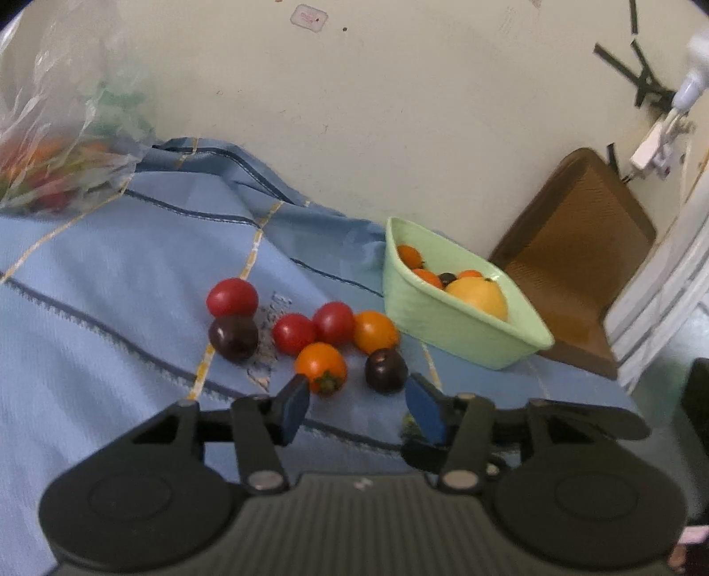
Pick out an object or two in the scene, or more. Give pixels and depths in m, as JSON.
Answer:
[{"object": "dark tomato", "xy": [386, 370], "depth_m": 0.194}, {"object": "blue cloth", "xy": [111, 274], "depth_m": 0.166}, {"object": "red tomato", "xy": [231, 298], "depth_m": 0.179}, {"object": "orange tomato", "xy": [320, 365], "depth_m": 0.166}]

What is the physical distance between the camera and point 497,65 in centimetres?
28.1

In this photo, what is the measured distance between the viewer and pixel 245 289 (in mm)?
186

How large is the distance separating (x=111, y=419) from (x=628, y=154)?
25.62 inches

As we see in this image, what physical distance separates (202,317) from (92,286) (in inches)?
3.06

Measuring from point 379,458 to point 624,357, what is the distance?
2.241ft

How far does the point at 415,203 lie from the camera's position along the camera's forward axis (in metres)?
0.39

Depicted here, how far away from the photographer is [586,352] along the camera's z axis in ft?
1.45

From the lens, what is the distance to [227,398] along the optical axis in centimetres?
15.1

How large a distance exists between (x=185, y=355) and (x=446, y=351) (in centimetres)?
20.5

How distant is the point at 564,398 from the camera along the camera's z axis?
0.31 m

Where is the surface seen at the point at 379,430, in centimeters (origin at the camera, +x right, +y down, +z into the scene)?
(0.9, 7.3, 18.0)

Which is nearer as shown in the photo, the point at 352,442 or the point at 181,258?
the point at 352,442

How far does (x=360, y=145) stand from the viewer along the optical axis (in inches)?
13.31

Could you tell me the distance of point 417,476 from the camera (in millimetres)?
61

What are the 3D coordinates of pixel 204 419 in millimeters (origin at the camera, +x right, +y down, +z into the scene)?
(-48, 35, 88)

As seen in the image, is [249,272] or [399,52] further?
[399,52]

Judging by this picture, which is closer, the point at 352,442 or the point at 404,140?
the point at 352,442
